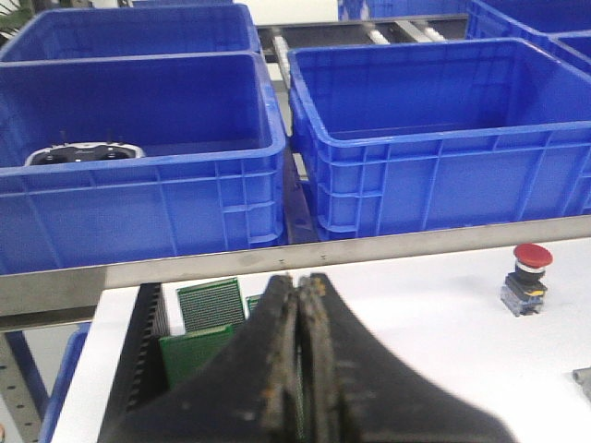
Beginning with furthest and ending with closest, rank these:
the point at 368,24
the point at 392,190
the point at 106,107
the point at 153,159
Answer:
the point at 368,24 > the point at 106,107 > the point at 392,190 > the point at 153,159

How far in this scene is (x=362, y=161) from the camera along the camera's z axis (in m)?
0.505

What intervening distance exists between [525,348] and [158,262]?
406 millimetres

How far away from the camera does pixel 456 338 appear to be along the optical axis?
0.475 m

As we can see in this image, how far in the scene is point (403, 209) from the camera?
56.0 centimetres

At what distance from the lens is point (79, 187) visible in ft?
1.528

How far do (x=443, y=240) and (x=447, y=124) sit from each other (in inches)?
11.32

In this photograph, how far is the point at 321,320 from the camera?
88 millimetres

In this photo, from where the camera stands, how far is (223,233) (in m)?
0.533

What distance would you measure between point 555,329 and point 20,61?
0.824 metres

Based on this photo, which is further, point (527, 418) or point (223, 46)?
point (223, 46)

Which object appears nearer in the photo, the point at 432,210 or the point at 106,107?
the point at 432,210

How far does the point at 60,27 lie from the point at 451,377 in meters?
0.865

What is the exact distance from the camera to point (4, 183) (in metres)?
0.448

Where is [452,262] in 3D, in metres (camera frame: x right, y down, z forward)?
(0.198, 0.076, 0.580)

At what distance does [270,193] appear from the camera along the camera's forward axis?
1.679ft

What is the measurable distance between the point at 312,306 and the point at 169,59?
2.160 ft

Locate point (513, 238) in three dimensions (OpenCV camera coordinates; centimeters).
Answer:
(28.8, 4.7, 60.5)

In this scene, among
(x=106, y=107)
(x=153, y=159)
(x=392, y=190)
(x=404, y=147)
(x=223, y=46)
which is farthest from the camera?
(x=223, y=46)

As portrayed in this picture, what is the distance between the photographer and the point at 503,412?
40.1 centimetres

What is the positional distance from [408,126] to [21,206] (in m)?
0.585

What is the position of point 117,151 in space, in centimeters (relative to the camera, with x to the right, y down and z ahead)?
(-26.2, -7.5, 67.3)
